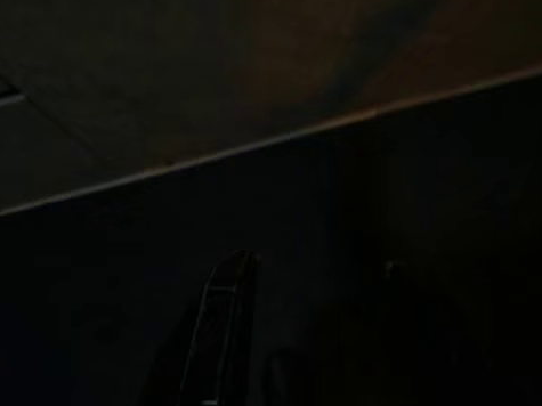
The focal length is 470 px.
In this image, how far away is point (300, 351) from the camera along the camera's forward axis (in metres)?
0.653

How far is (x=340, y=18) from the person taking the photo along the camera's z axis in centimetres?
42.1

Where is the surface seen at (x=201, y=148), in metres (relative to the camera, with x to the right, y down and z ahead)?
(-0.099, -0.079, 0.675)

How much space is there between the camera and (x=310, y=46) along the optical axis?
0.456m

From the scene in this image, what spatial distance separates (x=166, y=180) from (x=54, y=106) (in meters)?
0.265

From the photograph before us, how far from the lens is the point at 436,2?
17.14 inches

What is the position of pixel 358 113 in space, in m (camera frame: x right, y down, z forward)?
(0.135, -0.138, 0.707)

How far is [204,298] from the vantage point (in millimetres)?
85

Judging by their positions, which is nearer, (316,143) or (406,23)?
(406,23)

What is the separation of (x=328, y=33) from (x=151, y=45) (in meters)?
0.165

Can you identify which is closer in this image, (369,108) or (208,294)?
(208,294)

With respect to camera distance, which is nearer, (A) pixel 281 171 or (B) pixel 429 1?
(B) pixel 429 1

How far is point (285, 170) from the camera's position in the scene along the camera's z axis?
708mm

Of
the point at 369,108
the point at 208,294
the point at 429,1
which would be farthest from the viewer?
the point at 369,108

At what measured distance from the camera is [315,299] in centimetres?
67.0

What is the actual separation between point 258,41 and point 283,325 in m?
0.401

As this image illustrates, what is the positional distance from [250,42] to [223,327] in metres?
0.383

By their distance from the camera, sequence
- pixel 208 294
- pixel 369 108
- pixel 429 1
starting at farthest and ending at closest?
1. pixel 369 108
2. pixel 429 1
3. pixel 208 294

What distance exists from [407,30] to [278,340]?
0.435m

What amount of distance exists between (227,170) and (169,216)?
111mm

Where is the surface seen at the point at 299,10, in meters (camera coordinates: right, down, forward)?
(0.025, -0.163, 0.393)

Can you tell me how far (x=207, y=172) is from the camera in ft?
2.329

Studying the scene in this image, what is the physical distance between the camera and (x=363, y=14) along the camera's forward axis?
0.422 m
